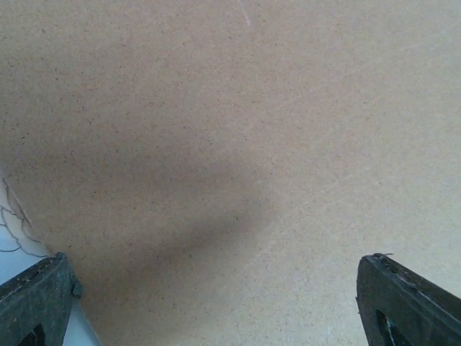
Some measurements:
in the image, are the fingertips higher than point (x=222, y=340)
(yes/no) yes
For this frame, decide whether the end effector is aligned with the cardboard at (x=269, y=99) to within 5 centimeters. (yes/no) yes
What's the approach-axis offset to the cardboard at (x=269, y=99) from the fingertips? roughly 6.0 centimeters
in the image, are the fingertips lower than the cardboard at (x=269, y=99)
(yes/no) yes
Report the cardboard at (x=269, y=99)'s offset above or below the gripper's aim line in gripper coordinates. 3.0 centimeters up
